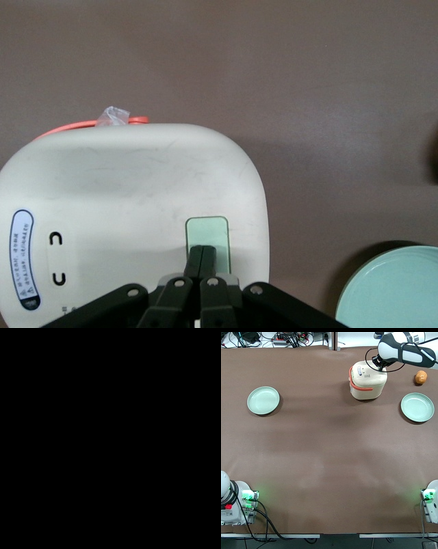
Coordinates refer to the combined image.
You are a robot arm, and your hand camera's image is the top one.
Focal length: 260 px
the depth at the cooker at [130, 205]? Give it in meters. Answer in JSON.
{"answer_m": 0.156}
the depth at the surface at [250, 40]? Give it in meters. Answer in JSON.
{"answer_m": 0.327}
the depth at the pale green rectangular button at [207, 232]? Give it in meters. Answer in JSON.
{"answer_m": 0.157}
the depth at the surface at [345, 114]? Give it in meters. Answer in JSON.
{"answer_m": 0.329}
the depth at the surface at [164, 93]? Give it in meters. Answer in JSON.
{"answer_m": 0.334}
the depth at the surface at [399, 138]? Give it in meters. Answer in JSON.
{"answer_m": 0.328}
